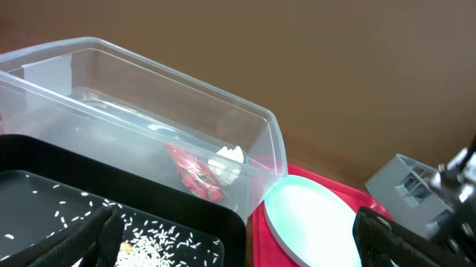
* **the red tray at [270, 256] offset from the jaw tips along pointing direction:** 13 cm.
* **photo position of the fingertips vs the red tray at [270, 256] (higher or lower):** Higher.
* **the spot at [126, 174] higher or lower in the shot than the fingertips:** Higher.
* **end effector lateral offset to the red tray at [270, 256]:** Right 4 cm.
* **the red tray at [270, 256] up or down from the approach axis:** Down.
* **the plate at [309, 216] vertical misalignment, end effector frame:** Down 21 cm.
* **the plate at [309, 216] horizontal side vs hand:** Right.
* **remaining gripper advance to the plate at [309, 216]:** 21 cm.
